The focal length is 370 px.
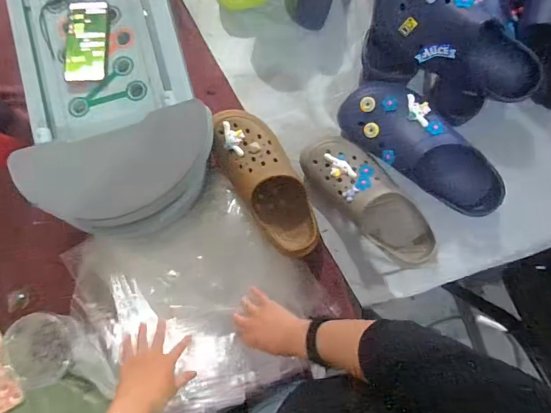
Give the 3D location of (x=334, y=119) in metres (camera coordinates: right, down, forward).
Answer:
(0.109, -0.162, 0.685)

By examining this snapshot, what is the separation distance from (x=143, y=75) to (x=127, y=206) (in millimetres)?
238

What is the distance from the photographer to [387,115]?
2.010 feet

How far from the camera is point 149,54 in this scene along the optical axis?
666 millimetres

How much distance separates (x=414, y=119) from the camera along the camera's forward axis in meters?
0.594

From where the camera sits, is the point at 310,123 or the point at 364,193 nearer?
the point at 364,193

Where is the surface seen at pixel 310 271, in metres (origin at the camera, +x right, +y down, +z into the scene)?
(0.062, 0.115, 0.654)

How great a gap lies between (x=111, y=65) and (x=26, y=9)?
0.646 ft

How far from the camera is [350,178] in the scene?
0.618m

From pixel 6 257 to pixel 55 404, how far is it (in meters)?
0.273

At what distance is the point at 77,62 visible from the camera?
0.654m

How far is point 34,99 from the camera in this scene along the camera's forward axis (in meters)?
0.658

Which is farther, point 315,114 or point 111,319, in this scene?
point 315,114

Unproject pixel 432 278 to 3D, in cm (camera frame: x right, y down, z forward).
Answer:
(29.6, 13.5, 69.7)

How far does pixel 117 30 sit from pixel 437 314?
1114 millimetres

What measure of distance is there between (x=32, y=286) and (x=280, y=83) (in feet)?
1.921

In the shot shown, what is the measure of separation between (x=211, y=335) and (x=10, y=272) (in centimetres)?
38.2

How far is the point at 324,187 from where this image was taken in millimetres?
637

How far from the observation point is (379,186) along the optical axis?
1.984ft

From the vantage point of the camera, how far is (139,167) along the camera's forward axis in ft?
2.003
